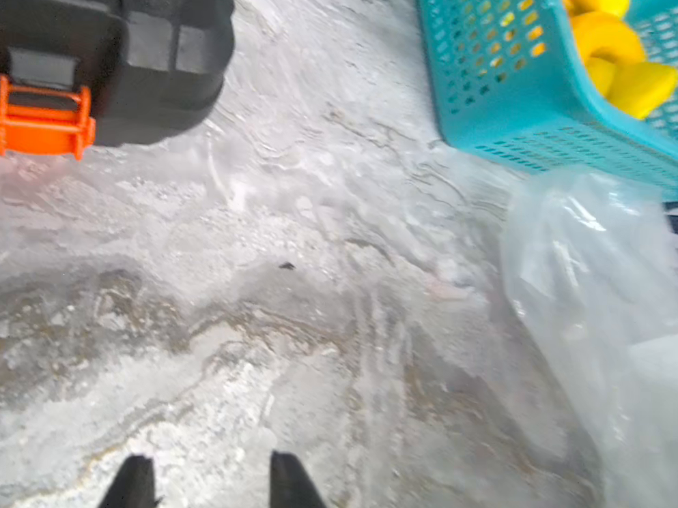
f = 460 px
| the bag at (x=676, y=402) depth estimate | 32.4cm |
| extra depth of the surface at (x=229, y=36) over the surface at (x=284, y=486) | 7.5cm |
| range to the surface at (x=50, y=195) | 17.1cm |
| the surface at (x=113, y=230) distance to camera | 18.8cm |
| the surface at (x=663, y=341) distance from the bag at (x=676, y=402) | 3.3cm |
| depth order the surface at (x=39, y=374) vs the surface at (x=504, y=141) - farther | The surface at (x=504, y=141) |
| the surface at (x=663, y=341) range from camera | 33.8cm |
